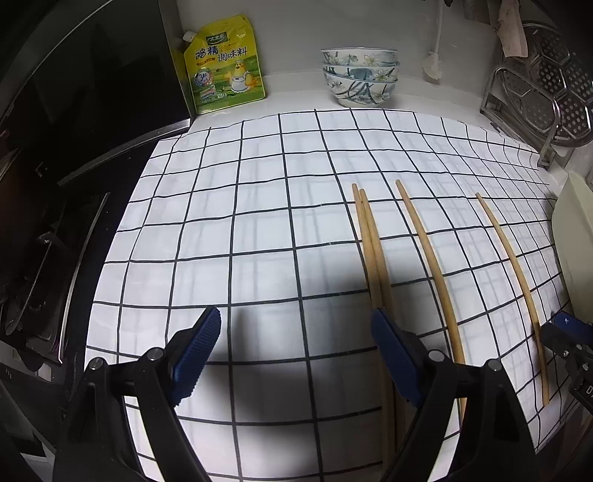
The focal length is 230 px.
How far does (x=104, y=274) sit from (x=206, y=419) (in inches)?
5.89

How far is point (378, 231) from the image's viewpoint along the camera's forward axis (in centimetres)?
16.9

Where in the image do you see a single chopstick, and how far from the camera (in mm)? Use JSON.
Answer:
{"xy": [430, 256], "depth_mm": 152}

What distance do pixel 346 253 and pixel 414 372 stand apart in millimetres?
105

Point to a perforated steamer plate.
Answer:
(545,84)

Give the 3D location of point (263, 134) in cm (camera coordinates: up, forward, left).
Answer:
(13.6, 24.4, 3.8)

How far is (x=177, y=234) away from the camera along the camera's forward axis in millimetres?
177

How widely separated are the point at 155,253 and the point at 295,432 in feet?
0.558

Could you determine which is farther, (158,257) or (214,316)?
(158,257)

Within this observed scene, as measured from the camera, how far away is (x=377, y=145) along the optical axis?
233 millimetres

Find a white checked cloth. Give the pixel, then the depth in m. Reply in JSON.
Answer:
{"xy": [259, 221], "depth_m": 0.180}

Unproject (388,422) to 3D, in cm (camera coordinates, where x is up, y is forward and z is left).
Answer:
(-10.3, 9.6, -5.5)

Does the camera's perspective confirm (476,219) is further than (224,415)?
Yes

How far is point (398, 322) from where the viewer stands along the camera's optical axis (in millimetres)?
130

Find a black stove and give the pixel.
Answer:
[74, 122]

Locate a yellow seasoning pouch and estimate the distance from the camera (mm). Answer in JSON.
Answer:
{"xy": [225, 70], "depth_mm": 284}

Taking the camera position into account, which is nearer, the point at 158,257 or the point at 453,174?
the point at 158,257

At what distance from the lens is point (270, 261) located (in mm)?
160

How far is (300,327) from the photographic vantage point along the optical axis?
0.134m

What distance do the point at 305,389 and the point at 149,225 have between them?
0.190 meters

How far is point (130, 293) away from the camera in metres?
0.144

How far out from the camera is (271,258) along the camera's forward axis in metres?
0.162
